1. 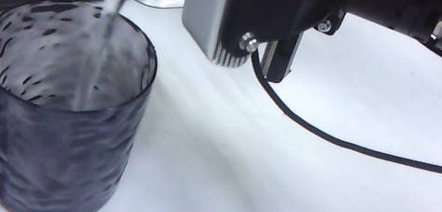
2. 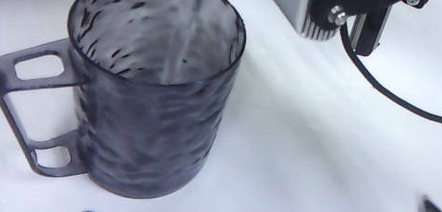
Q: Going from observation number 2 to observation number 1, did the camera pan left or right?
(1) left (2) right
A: (2) right
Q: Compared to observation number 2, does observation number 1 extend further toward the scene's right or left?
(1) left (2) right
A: (2) right
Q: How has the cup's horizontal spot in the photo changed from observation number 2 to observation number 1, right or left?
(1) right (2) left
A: (2) left
